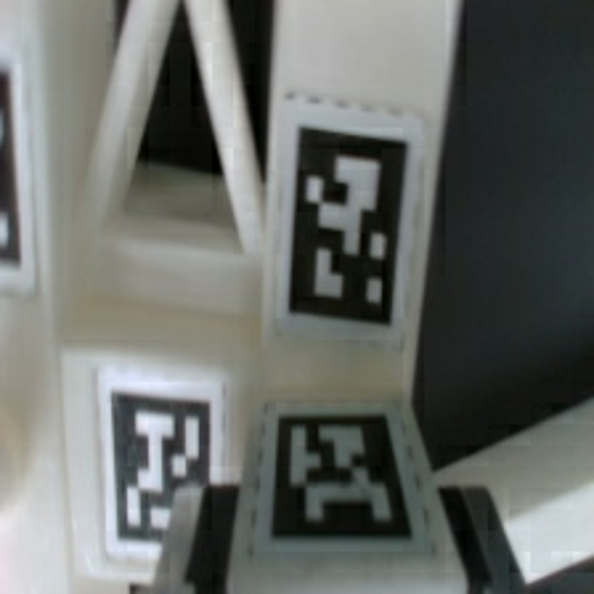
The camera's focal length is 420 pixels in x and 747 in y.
the spot at (19, 422) depth value: 8.7 centimetres.
closer to viewer the spot at (425, 436) vs the spot at (332, 388): The spot at (332, 388).
the spot at (139, 383) z distance from camera: 8.6 centimetres.
